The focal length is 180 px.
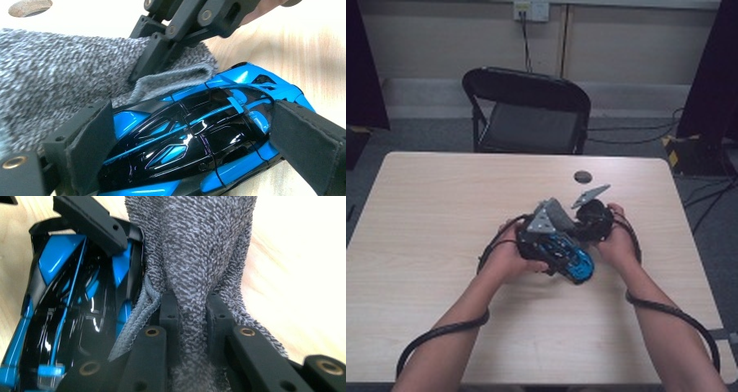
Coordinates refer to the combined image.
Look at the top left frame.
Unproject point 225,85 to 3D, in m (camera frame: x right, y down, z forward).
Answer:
(0.035, -0.008, 0.121)

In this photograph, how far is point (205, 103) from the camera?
0.354 ft

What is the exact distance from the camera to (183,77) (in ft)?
0.399

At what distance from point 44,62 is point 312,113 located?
0.125 m

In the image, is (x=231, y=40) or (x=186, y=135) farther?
(x=231, y=40)

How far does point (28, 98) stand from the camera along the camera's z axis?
8.8 cm

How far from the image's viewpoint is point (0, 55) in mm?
86

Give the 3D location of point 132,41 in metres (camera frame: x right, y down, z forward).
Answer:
(-0.025, -0.036, 0.115)

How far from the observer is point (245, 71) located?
0.129 meters

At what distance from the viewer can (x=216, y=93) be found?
114 mm

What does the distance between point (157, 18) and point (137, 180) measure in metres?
0.106

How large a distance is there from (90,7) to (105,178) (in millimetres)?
219

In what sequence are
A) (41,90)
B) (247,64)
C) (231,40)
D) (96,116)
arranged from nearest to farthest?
(96,116), (41,90), (247,64), (231,40)

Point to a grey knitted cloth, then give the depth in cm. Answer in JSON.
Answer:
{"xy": [50, 81], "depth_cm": 9.3}

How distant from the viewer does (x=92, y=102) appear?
0.367 ft

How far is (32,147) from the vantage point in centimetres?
8.5

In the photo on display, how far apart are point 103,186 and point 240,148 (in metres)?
0.069

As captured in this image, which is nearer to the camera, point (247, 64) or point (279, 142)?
point (279, 142)
